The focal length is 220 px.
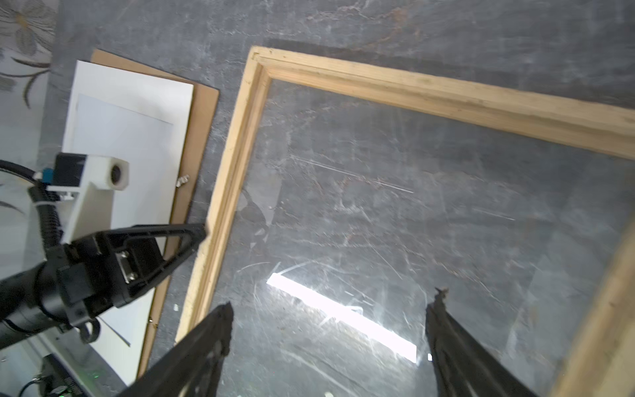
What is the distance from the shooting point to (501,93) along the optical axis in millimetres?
150

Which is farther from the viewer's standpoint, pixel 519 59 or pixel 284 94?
pixel 284 94

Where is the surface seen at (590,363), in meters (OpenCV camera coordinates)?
(0.172, 0.106, 0.145)

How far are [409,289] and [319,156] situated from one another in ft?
0.44

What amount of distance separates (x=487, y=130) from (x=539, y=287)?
0.361ft

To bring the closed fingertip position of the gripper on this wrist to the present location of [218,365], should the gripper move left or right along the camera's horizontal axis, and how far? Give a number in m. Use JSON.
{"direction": "left", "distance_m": 0.040}

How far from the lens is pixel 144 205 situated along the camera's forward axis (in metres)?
0.31

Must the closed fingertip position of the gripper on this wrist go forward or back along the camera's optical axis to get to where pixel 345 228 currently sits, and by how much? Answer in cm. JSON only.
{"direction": "forward", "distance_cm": 11.3}

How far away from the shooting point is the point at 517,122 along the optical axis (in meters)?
0.16

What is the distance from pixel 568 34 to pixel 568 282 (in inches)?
6.17

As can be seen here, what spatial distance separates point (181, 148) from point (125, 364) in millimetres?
304

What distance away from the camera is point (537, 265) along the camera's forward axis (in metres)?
0.16

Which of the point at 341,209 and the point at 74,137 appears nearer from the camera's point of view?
the point at 341,209

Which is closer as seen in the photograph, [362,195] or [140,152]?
[362,195]

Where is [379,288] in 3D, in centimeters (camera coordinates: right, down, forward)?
(4.7, 8.0, 19.5)

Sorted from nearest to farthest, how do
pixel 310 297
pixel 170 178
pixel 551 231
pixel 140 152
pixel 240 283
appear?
pixel 551 231
pixel 310 297
pixel 240 283
pixel 170 178
pixel 140 152

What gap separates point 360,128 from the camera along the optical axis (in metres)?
0.20

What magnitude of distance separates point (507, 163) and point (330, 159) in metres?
0.14

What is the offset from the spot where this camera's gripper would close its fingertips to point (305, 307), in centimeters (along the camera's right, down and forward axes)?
(-1.9, 5.8, 12.7)

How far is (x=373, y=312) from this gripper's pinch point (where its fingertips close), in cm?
12.2

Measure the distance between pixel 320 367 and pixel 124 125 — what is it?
0.41 metres

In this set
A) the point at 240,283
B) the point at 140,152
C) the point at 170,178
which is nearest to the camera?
the point at 240,283

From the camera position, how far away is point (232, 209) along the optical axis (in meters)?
0.25

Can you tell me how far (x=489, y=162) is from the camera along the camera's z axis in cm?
16.7

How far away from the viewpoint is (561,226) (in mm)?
152

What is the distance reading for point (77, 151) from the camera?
388 mm

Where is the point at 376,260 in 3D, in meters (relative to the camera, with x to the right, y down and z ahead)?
(0.044, 0.057, 0.197)
